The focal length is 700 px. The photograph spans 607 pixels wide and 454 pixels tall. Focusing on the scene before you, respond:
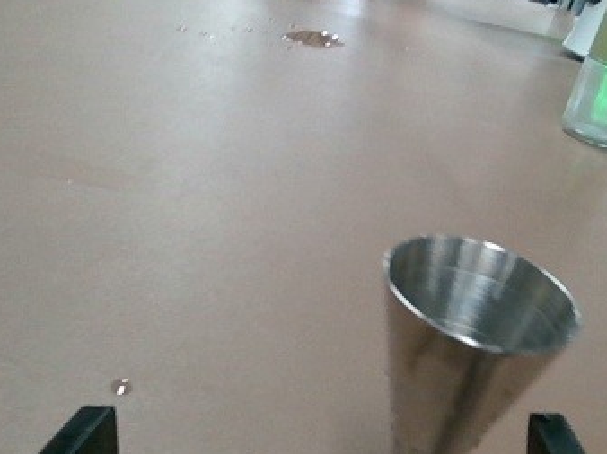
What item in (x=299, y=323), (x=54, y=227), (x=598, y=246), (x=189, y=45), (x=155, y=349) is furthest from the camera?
(x=189, y=45)

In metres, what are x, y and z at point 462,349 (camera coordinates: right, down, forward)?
(0.034, 0.026, 0.147)

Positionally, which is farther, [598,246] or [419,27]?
[419,27]

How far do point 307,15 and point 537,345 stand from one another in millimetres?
863

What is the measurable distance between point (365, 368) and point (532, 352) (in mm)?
175

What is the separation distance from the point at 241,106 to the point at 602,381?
1.180 ft

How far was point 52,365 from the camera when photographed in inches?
11.10

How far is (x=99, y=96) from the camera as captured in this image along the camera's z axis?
0.54 m

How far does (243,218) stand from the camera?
16.36 inches

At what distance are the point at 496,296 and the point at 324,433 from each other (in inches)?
4.95

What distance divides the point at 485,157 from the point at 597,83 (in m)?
0.19

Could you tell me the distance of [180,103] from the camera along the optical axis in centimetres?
55.9

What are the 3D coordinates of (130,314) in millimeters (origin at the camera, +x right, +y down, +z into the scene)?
(-75, 38, 317)

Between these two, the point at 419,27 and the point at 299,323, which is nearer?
the point at 299,323

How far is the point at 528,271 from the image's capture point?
0.17 meters

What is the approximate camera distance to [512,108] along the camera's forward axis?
2.492 feet

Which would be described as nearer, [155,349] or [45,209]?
[155,349]

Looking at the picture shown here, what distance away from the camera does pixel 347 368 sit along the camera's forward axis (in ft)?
1.03

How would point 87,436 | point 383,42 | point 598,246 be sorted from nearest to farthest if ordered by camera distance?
point 87,436
point 598,246
point 383,42

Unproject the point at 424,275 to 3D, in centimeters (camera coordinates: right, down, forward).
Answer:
(3.1, 1.2, 17.9)

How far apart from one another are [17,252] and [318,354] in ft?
0.49

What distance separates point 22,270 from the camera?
1.085 feet

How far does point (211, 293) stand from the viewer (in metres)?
0.34
